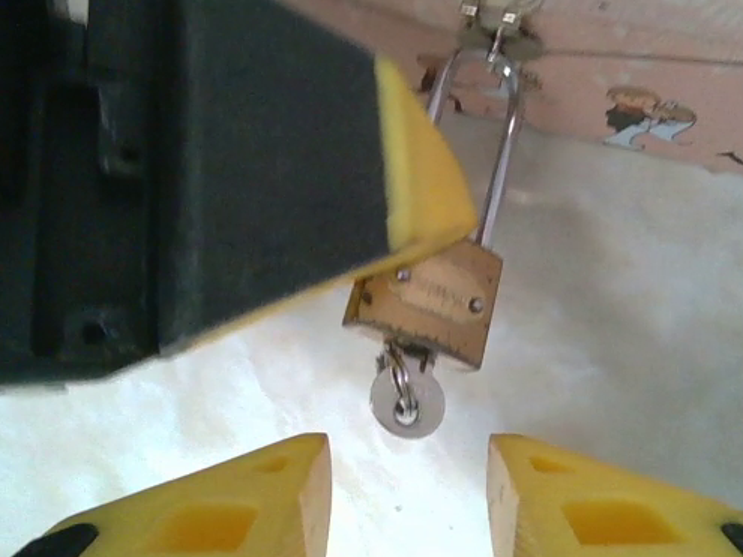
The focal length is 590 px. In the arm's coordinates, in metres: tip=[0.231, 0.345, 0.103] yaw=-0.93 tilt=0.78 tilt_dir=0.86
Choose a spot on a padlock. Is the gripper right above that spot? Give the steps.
Padlock: pixel (428, 302)
Going straight down, the gripper lands at: (471, 444)
Gap right in the picture ≈ 0.002 m
Gap up in the picture ≈ 0.029 m
Picture right, in the arm's axes = (cos(yaw), sin(yaw)) = (cos(-0.93), sin(-0.93)) = (0.598, -0.802)
Picture up, in the arm's axes = (-sin(yaw), cos(yaw)) = (0.802, 0.598)
Move = gap right × picture right + gap up × picture up = 0.002 × (0.598, -0.802) + 0.029 × (0.802, 0.598) = (0.024, 0.016) m
Goal = tip + move = (0.231, 0.345) + (0.024, 0.016) = (0.255, 0.361) m
Distance to move = √(0.024² + 0.016²) = 0.029 m
Lined up (within 0.02 m)? 0.029 ≥ 0.02, so no
